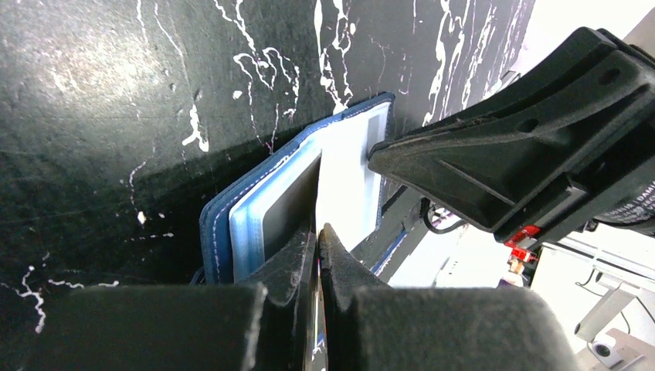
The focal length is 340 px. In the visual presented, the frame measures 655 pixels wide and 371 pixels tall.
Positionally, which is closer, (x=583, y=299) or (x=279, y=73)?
(x=279, y=73)

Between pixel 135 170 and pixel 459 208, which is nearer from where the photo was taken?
pixel 135 170

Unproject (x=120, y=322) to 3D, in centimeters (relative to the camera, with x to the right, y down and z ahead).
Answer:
(-1.9, 1.3, 3.1)

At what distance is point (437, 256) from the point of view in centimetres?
61.7

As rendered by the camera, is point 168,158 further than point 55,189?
Yes

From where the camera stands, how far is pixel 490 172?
0.180 metres

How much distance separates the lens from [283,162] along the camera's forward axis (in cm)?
12.7

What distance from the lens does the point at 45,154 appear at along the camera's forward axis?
3.01 inches

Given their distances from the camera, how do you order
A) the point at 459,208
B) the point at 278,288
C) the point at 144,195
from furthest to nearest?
the point at 459,208, the point at 144,195, the point at 278,288

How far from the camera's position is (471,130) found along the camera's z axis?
0.553ft

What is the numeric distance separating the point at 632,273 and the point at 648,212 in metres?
0.638

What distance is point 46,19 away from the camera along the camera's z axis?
0.224 ft

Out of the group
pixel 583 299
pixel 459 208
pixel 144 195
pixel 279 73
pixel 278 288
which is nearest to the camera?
pixel 278 288

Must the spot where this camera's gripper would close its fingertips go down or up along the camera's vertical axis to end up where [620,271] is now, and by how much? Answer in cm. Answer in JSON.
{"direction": "down", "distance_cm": 14.1}

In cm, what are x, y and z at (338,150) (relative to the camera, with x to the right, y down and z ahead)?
(0.9, -2.0, 17.4)

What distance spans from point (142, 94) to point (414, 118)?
214 mm

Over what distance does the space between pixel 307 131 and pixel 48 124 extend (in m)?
0.094

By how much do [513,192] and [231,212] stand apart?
15.0 centimetres

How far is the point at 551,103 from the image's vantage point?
0.149m

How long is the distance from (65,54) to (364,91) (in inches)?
5.53

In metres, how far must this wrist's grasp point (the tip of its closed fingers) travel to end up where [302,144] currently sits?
0.038

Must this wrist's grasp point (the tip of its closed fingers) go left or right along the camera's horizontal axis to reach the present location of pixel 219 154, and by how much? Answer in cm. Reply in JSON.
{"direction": "left", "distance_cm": 3.4}

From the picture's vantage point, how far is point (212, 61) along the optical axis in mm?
102

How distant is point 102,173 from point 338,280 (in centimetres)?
6.8

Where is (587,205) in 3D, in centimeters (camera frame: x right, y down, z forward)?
(12.5, 0.8, 15.5)

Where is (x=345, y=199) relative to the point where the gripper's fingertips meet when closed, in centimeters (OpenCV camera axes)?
(1.6, -1.1, 4.3)

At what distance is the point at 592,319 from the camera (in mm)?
723
